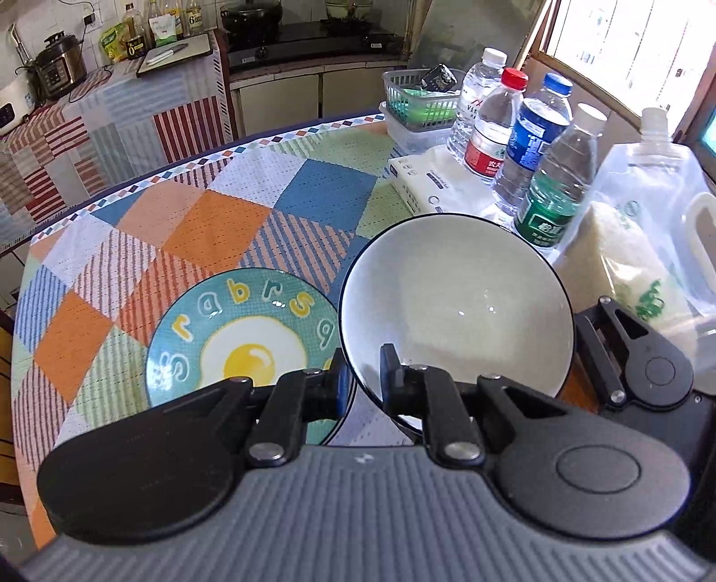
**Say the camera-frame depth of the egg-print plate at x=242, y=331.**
Approximately 0.310 meters.

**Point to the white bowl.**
x=457, y=305

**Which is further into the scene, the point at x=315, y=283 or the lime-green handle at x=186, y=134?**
Can't see any lime-green handle.

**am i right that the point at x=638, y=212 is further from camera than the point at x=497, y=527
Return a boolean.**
True

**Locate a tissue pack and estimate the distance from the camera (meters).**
x=430, y=184, 0.403 meters

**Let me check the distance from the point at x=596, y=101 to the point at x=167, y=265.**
Approximately 0.946 meters.

